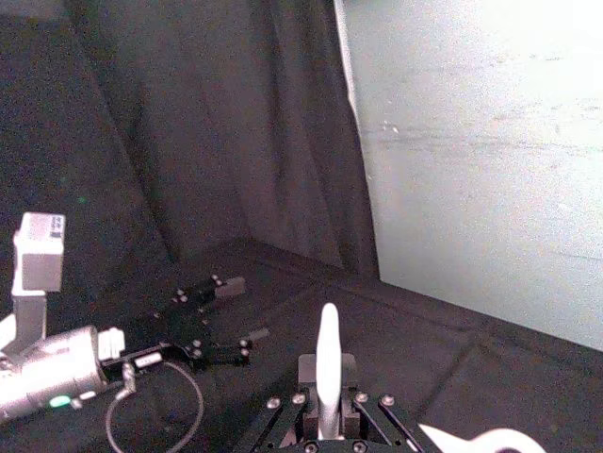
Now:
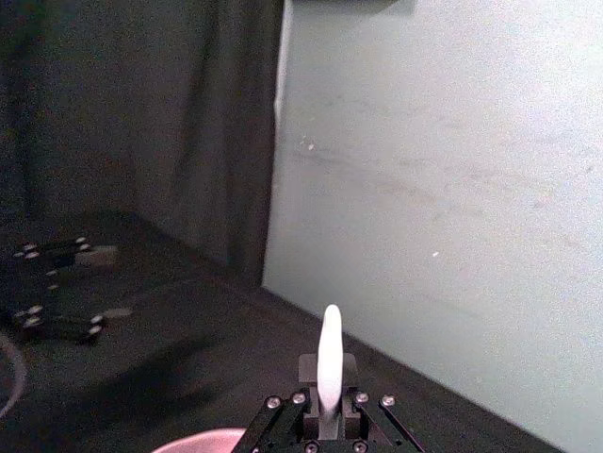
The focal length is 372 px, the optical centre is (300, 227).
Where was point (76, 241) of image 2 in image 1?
[212, 278]
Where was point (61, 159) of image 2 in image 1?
[181, 207]
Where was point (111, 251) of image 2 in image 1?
[239, 281]
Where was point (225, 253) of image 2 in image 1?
[337, 253]
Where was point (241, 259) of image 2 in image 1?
[353, 255]
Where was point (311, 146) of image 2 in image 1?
[394, 129]
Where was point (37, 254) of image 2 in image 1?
[186, 297]
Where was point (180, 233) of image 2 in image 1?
[291, 244]
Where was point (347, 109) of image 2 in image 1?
[422, 80]
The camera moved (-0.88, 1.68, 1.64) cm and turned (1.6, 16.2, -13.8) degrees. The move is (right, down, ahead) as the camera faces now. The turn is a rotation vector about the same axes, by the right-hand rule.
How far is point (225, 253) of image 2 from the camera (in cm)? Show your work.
Match in image 1: (337, 253)
Lens distortion: small
Corrected for the turn = (337, 253) rotated by (-1.6, -16.2, 13.8) degrees = (223, 259)
Shift in y = 259 - 253 = 6 px, too small to triangulate
Estimated depth ≈ 93.9 cm
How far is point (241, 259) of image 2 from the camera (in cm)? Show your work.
Match in image 1: (353, 255)
Lens distortion: small
Corrected for the turn = (353, 255) rotated by (-1.6, -16.2, 13.8) degrees = (239, 265)
Shift in y = 265 - 259 = 6 px, too small to triangulate
Estimated depth ≈ 93.9 cm
